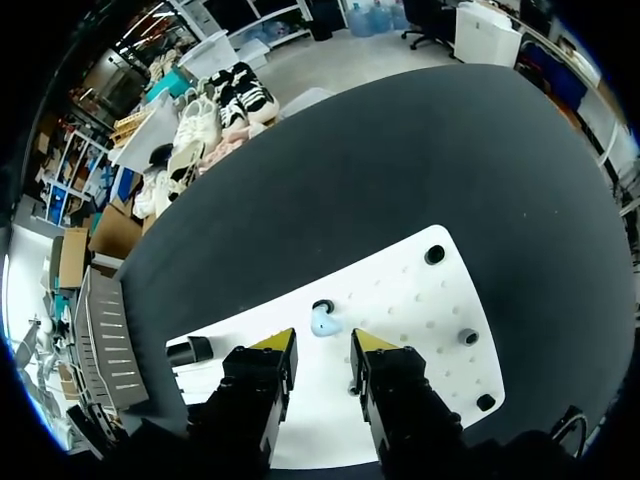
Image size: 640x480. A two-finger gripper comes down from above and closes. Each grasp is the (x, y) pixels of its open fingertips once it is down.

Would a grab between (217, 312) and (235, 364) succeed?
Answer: No

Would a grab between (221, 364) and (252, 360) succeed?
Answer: No

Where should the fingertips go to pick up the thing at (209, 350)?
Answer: [[203, 323], [220, 368]]

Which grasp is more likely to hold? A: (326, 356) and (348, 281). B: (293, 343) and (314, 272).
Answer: A

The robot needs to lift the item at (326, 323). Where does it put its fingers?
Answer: [[313, 337], [350, 301]]

